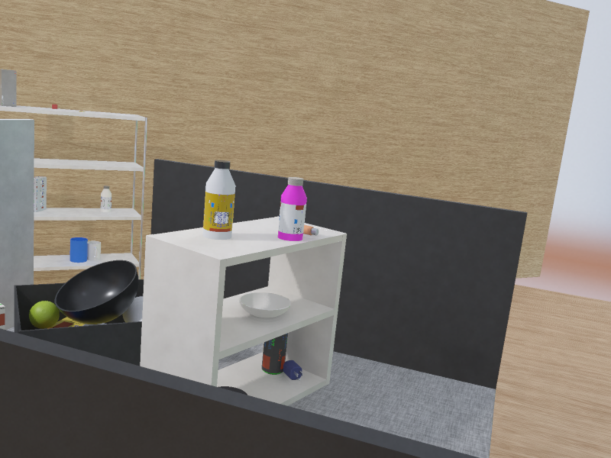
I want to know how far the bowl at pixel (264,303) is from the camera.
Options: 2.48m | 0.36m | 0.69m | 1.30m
1.30m
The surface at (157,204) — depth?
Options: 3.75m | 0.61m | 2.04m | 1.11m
2.04m
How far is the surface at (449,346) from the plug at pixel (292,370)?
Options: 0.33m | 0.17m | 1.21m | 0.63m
0.63m
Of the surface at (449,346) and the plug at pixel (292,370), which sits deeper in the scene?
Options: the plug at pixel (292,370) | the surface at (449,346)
the surface at (449,346)
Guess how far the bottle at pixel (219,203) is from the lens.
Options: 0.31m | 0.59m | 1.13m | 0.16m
1.13m
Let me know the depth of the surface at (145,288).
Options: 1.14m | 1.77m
1.14m
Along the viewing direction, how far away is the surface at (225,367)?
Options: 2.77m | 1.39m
1.39m
